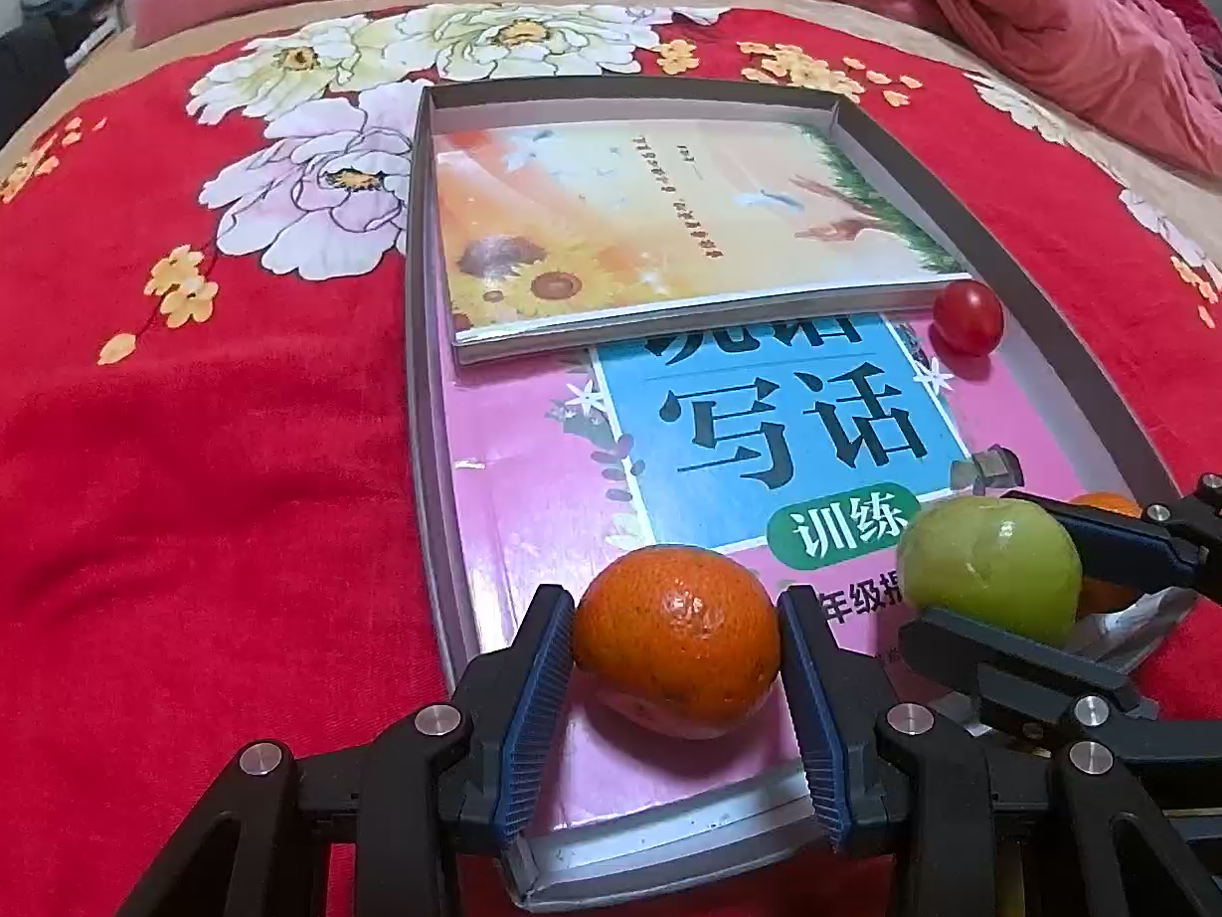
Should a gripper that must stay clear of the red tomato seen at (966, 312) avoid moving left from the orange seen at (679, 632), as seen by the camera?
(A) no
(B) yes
A
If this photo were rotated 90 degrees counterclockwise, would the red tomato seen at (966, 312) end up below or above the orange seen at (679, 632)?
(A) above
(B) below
A
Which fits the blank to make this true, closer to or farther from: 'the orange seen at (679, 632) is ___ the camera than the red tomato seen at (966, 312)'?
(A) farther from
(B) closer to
B
